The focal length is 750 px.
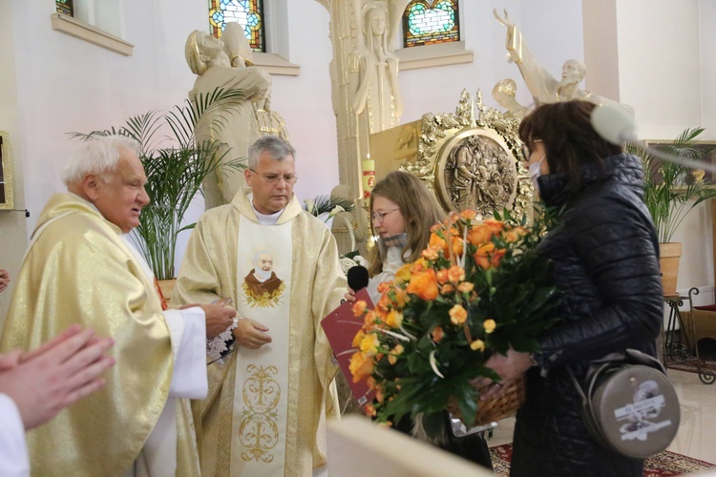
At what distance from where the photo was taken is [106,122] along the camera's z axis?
8281 mm

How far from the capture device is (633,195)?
1.66 metres

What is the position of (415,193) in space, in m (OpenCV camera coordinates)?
(0.22, -0.17, 2.81)

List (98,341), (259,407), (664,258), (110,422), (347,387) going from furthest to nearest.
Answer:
(664,258), (347,387), (259,407), (110,422), (98,341)

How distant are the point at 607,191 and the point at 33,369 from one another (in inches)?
47.8

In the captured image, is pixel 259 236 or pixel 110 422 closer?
pixel 110 422

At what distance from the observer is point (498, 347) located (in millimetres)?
1606

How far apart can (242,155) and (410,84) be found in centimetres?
625

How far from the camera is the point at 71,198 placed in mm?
2479

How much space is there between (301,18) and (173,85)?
2720 millimetres

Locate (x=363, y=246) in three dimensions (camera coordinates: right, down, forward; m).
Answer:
(0.05, 0.08, 6.89)

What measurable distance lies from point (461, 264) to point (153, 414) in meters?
1.17

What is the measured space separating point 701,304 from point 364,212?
4968 mm

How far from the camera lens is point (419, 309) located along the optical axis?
5.57 ft

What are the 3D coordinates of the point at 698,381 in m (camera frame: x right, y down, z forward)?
(3.13, 1.31, 6.86)

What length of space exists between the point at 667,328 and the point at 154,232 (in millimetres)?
5549

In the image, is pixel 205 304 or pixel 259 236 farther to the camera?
pixel 259 236

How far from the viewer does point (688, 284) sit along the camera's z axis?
9.20 meters

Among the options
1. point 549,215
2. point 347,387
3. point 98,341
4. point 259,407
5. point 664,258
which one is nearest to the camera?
point 98,341

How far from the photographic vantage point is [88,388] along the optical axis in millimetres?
1337

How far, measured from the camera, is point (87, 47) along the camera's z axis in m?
8.02

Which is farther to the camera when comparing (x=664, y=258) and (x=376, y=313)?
(x=664, y=258)

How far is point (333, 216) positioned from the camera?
20.7 feet
